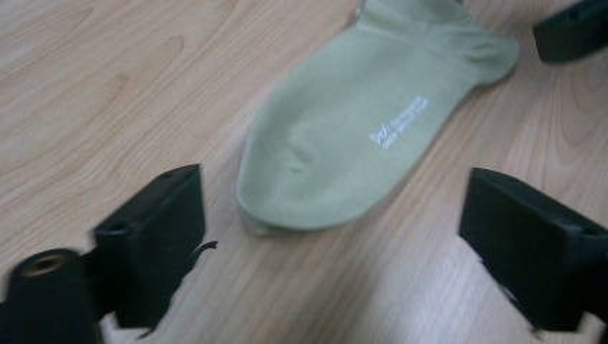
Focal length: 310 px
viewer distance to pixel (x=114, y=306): 7 cm
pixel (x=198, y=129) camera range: 16 cm
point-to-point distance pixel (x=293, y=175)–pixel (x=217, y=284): 6 cm
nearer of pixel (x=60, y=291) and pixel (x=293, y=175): pixel (x=60, y=291)
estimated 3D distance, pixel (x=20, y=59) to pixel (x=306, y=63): 17 cm
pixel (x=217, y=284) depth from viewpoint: 13 cm
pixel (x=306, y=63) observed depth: 17 cm
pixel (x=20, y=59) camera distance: 18 cm
